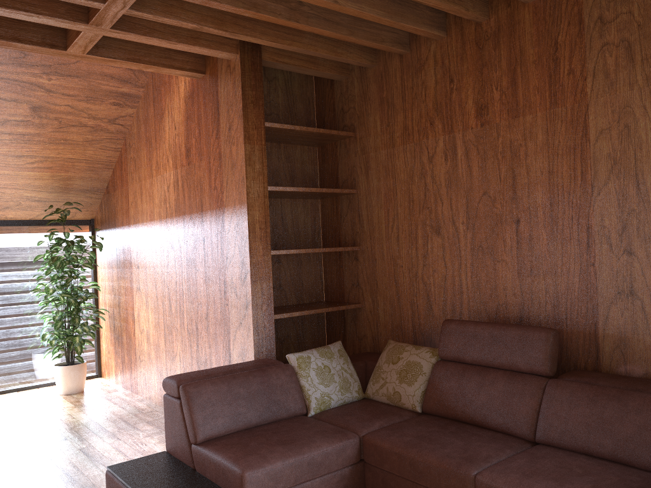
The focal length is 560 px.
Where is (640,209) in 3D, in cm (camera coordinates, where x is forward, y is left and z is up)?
(235, -127, 16)

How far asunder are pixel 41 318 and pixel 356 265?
2.96 meters

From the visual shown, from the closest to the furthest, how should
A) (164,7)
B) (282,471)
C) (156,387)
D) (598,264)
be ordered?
(282,471) → (598,264) → (164,7) → (156,387)

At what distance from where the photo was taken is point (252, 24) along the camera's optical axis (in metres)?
2.99

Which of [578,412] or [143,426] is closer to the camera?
[578,412]

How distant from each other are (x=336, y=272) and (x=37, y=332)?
3.12m

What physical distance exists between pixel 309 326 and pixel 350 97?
1602 millimetres

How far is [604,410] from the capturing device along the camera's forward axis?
7.10ft

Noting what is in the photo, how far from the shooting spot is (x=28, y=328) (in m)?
5.19

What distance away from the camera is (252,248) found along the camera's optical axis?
3228 millimetres

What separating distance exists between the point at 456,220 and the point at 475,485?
145 cm

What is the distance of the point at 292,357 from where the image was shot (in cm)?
303

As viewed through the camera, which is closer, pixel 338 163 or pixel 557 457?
pixel 557 457

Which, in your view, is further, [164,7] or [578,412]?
[164,7]

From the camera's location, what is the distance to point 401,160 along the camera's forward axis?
11.2 ft

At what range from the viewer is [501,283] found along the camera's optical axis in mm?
2894

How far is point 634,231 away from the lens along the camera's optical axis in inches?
93.4

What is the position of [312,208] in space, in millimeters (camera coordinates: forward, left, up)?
(4026, 159, 280)

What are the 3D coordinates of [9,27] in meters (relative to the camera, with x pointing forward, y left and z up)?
(2.89, 1.67, 1.13)

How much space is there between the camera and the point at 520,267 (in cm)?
280

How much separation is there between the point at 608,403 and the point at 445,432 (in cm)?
69

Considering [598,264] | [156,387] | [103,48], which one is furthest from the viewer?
[156,387]

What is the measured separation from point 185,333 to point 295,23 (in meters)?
2.22
